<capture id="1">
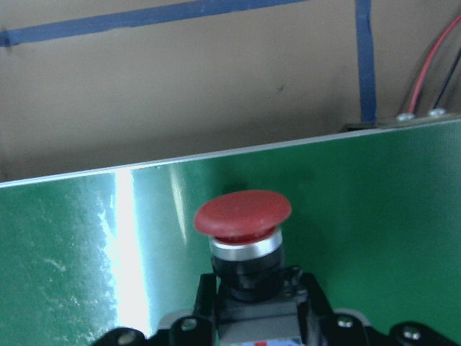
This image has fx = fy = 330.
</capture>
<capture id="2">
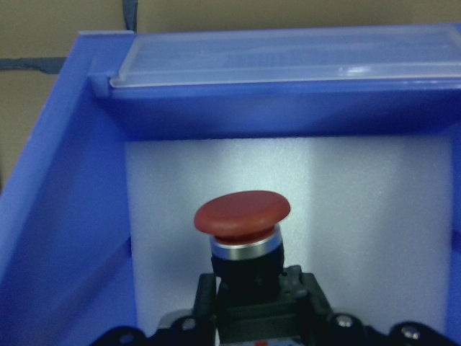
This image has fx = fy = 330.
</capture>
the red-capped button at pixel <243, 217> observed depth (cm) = 13.9
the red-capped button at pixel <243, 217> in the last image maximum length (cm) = 4.2
